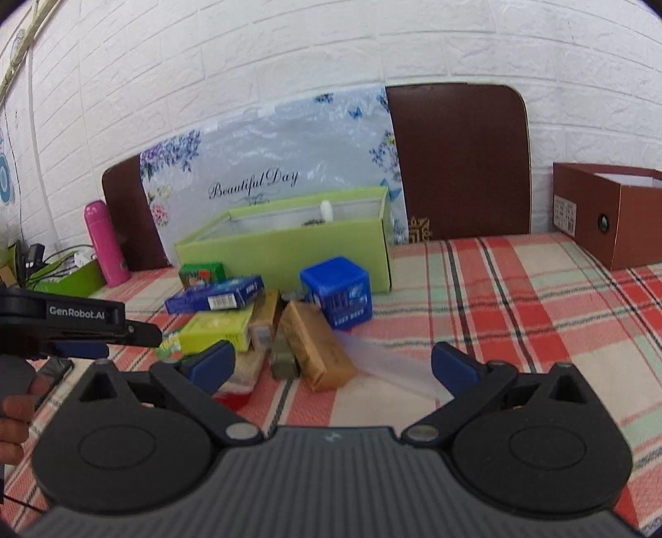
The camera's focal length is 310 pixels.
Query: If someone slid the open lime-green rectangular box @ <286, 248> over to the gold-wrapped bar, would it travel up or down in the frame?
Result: down
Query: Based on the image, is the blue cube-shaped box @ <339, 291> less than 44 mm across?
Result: Nope.
